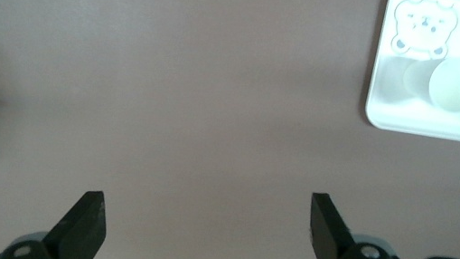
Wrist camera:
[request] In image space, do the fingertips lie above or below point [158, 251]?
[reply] Above.
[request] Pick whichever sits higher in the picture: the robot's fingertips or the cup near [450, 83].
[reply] The cup near [450, 83].
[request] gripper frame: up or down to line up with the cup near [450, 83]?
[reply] Up.
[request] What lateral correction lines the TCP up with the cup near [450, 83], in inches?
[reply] 12.0 inches to the right.
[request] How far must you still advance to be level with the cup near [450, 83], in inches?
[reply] Around 11.9 inches.
